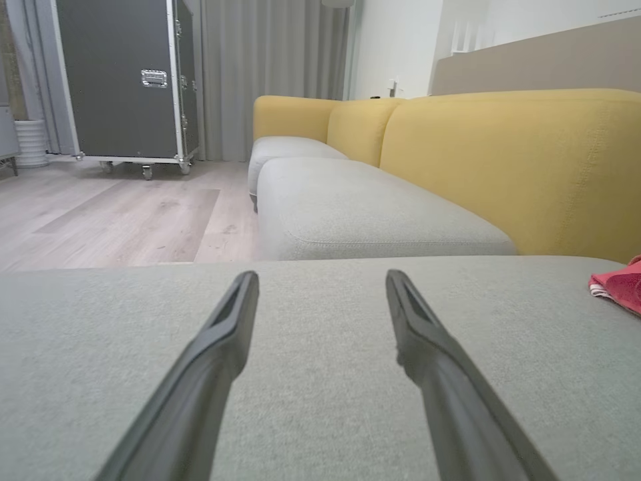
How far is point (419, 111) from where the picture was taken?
132.8 cm.
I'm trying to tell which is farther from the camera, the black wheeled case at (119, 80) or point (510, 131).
The black wheeled case at (119, 80).
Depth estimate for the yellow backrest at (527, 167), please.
77.9 cm.
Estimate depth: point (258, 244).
143.6 cm.
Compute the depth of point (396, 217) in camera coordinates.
73.0 cm.
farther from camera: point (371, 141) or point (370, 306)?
Point (371, 141).
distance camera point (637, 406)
23.0 cm.
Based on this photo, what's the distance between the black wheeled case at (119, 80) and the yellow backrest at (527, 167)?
241.9 cm.
